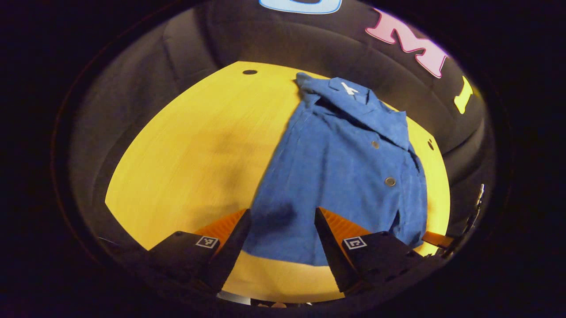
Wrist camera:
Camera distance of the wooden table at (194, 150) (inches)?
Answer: 8.1 inches
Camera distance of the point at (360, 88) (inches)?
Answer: 16.4 inches
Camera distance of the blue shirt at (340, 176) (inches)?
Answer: 8.4 inches
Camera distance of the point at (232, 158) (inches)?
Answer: 8.3 inches
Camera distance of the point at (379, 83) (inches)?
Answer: 14.7 inches
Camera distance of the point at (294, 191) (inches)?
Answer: 7.6 inches
